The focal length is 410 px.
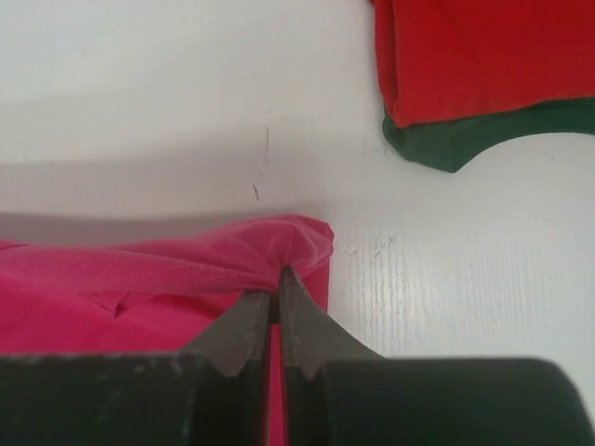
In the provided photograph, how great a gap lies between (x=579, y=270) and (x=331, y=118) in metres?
0.212

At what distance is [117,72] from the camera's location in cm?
34.4

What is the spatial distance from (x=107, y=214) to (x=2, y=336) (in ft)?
0.425

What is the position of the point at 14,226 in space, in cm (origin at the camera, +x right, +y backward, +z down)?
(-23.8, -33.7, 0.3)

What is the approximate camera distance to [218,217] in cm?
32.4

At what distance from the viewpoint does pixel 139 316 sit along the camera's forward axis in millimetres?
308

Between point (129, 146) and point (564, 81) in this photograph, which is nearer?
point (564, 81)

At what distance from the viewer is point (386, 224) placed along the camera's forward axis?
0.312 meters

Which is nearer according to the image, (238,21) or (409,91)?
(409,91)

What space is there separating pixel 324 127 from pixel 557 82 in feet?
0.502

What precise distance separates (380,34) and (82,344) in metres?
0.319

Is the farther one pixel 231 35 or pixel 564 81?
pixel 231 35

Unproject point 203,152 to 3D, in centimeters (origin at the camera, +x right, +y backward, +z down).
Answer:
(-7.6, -33.1, -5.7)

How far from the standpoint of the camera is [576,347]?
293 mm

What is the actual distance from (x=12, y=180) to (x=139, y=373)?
38.5 centimetres

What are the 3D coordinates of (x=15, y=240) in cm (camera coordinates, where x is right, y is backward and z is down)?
(-23.4, -33.2, 1.5)

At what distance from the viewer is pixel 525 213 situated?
303 millimetres

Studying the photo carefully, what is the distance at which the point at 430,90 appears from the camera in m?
0.257

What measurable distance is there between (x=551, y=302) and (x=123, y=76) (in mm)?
377

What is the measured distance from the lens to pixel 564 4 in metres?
0.247

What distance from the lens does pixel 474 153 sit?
0.296m
